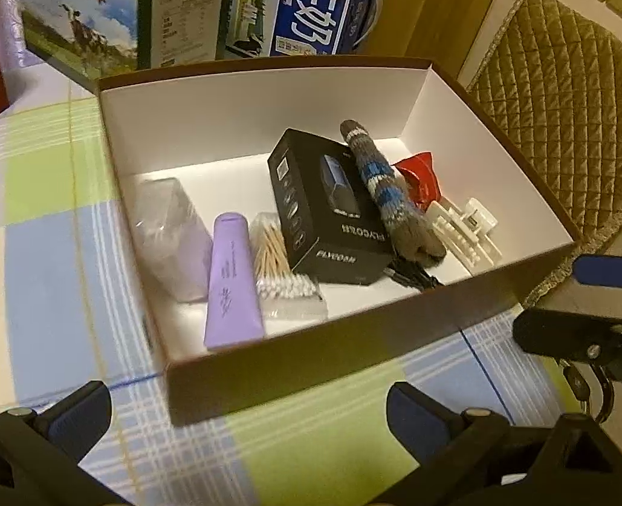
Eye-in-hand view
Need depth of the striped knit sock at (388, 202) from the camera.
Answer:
It's about 0.368 metres away.
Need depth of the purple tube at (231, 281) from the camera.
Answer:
It's about 0.330 metres away.
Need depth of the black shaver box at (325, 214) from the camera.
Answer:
It's about 0.349 metres away.
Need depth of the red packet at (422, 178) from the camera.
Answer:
It's about 0.448 metres away.
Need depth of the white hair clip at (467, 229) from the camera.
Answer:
It's about 0.404 metres away.
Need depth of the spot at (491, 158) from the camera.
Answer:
It's about 0.412 metres away.
